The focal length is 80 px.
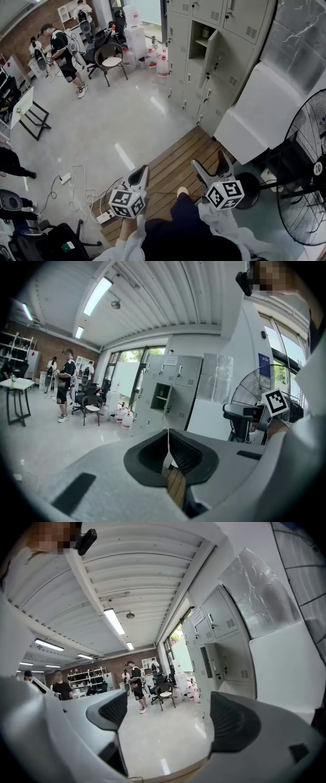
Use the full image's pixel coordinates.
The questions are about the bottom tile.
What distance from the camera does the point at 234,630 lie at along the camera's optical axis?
531 mm

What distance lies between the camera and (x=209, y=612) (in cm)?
73.3

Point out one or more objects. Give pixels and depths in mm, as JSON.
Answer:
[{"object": "lockers", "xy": [218, 635], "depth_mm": 701}]

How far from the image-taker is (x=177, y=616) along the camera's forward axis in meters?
2.404

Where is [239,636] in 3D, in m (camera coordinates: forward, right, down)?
(0.501, 0.615, -0.129)

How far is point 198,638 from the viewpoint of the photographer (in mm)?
1024

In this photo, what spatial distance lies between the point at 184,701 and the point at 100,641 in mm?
4046

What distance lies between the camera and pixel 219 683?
60.8 centimetres

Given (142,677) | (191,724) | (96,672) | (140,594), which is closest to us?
(191,724)

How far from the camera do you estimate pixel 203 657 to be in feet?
3.285

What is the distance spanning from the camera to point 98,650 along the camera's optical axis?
13.041 feet

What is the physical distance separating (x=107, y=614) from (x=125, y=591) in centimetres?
60.5

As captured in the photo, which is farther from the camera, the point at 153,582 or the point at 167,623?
the point at 167,623

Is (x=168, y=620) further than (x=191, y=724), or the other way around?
(x=168, y=620)

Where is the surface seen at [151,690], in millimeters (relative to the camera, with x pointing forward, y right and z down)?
(2586, -386, 1298)

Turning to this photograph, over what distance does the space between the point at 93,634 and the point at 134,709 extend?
120.93 inches

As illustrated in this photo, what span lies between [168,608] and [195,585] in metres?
1.182

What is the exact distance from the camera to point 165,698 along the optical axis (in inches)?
106.78
